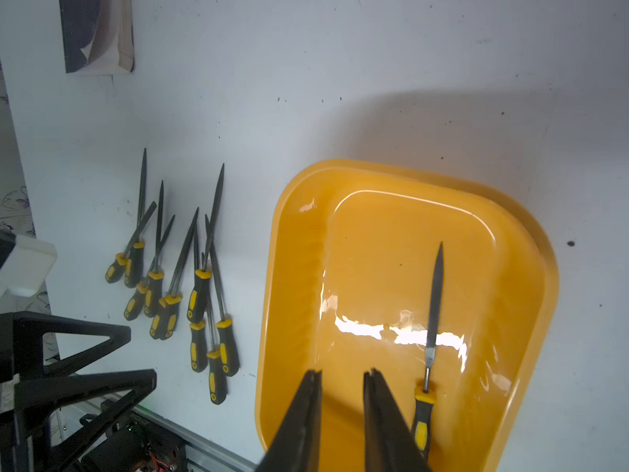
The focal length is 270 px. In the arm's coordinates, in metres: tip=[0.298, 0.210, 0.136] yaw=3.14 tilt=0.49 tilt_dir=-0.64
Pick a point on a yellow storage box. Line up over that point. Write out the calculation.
Yellow storage box: pixel (280, 253)
Where the gripper would land: (402, 272)
Gap right in the image ≈ -0.079 m
Gap up in the image ≈ 0.019 m
Image right, in the arm's axes = (cos(yaw), sin(yaw)) = (cos(3.14), sin(3.14)) = (-1.000, 0.002)
Image up, in the arm's axes = (-sin(yaw), cos(yaw)) = (-0.002, -1.000)
Move = gap right * image right + gap up * image up = -0.079 * (-1.000, 0.002) + 0.019 * (-0.002, -1.000) = (0.079, -0.019) m
Goal = tip + move = (0.298, 0.210) + (0.079, -0.019) = (0.377, 0.191) m
Length of the move = sqrt(0.079^2 + (-0.019)^2) = 0.081 m
Lined up to begin with (within 0.02 m)? 0.081 >= 0.02, so no
